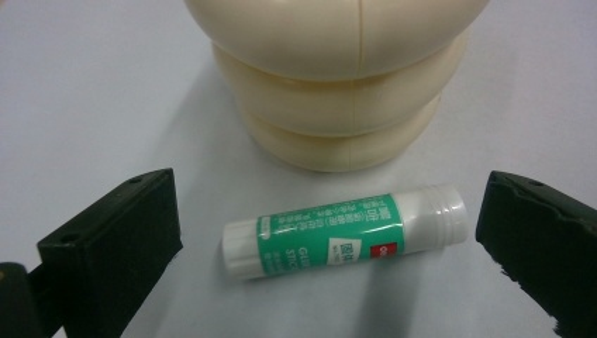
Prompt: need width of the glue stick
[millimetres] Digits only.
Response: 24

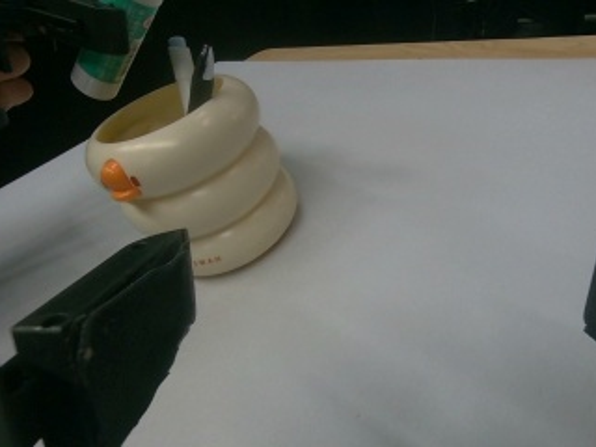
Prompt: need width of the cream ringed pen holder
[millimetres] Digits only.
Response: 92

